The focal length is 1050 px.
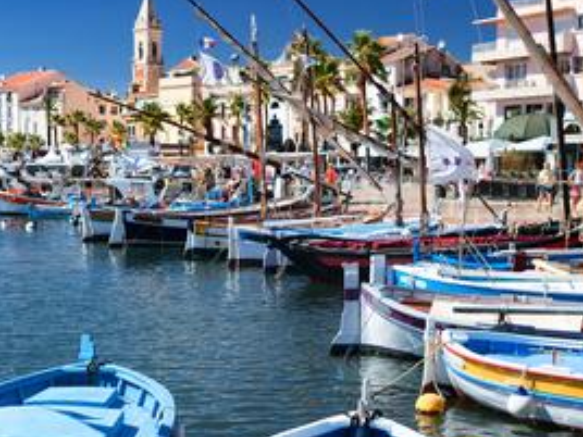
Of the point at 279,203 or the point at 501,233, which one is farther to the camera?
the point at 279,203

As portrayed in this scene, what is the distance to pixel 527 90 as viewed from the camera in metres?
83.2

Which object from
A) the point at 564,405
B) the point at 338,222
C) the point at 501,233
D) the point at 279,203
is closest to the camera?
the point at 564,405

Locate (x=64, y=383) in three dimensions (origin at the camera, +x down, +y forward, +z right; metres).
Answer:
(2.92, 18.06, -3.99)

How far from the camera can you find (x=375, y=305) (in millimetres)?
30460

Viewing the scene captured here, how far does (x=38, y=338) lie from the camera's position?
116 feet

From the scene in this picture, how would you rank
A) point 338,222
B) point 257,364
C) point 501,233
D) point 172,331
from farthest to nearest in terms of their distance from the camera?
1. point 338,222
2. point 501,233
3. point 172,331
4. point 257,364

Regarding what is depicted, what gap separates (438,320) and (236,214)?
41365 millimetres

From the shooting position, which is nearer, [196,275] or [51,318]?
[51,318]

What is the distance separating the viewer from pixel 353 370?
29487 mm

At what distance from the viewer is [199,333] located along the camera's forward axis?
3597cm

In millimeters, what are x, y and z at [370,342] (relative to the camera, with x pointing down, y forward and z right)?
(3593, 30856, 2250)

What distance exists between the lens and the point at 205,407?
82.7 feet

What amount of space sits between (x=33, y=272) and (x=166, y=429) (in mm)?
40659

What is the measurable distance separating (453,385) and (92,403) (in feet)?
36.5

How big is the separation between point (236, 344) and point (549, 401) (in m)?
13.4

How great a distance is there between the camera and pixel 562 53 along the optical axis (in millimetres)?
83718

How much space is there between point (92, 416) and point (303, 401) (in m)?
10.9

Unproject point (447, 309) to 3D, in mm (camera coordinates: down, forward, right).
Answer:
(2397, 28185, 4005)

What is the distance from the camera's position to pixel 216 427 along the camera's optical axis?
2341 centimetres

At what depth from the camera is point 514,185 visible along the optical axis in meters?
73.8

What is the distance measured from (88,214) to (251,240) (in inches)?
716

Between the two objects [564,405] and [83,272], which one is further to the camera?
[83,272]
